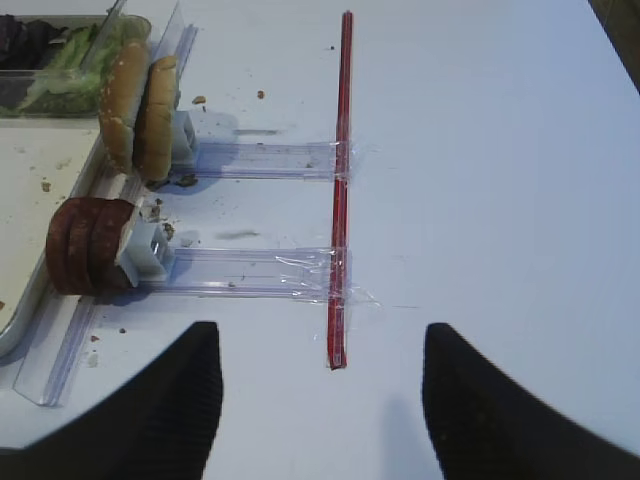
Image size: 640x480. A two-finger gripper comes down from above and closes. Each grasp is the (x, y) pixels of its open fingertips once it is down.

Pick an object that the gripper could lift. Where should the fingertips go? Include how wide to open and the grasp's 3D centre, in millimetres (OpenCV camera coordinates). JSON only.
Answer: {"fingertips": [[37, 293], [173, 219]], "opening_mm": 90, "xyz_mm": [-136, 19, 313]}

